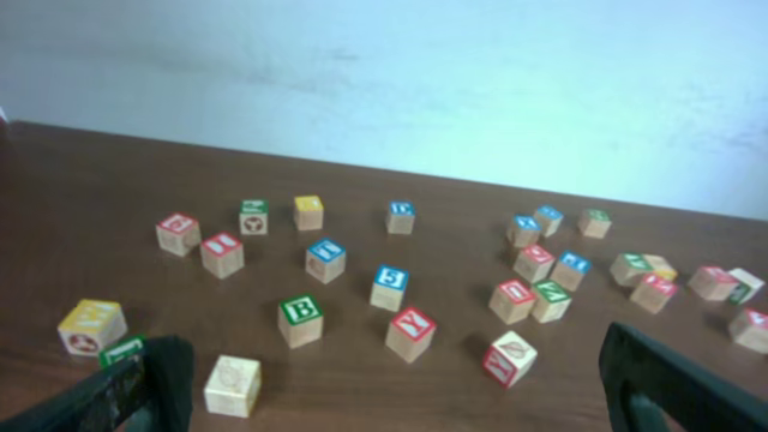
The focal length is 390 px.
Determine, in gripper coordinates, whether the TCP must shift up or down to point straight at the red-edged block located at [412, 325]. down
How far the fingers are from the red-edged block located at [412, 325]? approx. 10.1 inches
